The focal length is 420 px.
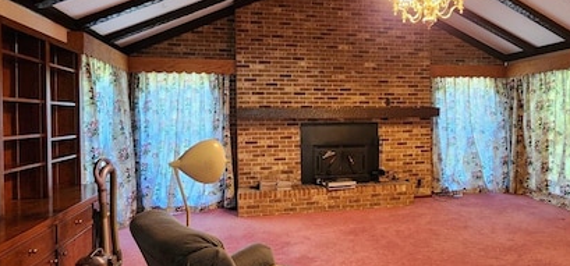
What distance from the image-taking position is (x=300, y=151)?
5.84 m

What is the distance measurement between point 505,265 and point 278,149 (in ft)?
10.5

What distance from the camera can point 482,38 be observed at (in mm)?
6176

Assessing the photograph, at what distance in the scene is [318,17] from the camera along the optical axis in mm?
5866

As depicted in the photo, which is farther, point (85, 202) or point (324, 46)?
point (324, 46)

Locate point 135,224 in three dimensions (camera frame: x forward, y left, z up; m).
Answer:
(1.92, 0.64, -0.40)

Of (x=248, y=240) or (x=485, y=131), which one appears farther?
(x=485, y=131)

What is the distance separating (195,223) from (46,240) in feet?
8.53

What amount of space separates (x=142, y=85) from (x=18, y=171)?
255 centimetres

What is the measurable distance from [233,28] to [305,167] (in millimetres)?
2193

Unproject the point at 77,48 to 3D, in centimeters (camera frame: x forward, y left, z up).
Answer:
(383, 179, 74)

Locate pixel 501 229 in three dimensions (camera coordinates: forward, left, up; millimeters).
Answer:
(4392, -2327, -1034)

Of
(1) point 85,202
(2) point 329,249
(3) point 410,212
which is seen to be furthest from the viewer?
(3) point 410,212

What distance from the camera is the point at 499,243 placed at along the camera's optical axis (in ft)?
12.9

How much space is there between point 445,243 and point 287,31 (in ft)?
11.1

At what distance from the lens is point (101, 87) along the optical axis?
4573 millimetres

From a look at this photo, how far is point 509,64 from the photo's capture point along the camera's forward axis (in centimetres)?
634

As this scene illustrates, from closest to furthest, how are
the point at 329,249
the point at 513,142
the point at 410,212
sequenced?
the point at 329,249
the point at 410,212
the point at 513,142

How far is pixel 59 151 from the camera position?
3875mm

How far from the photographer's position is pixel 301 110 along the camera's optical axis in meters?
5.63

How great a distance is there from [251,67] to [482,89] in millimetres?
3623

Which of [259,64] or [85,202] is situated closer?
[85,202]

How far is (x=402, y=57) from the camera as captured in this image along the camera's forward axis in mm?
6076
